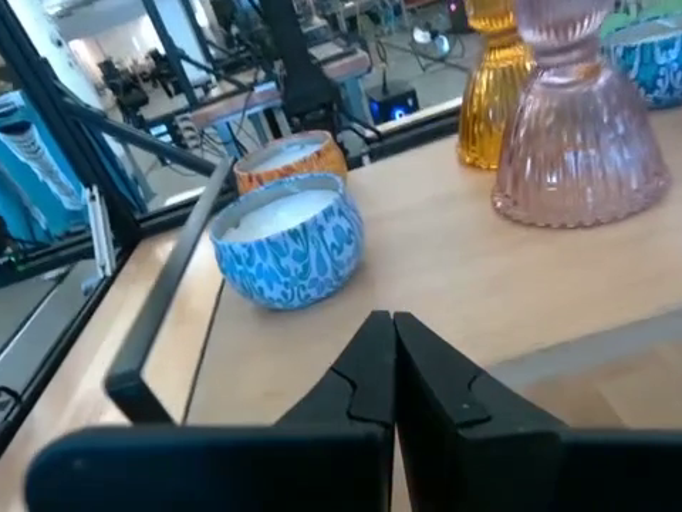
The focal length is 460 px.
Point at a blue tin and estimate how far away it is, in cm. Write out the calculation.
Position in the image: (286, 269)
Endpoints: (223, 274), (358, 212)
Span in the image = sqrt((358 - 223)**2 + (274 - 212)**2) = 149 px
Actual span ~ 5.7 cm
Depth = focal length * actual span / span in the image = 460 * 5.7 / 149 = 17.6 cm
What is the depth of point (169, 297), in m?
0.155
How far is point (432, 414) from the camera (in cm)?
7.0
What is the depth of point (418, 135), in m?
0.754
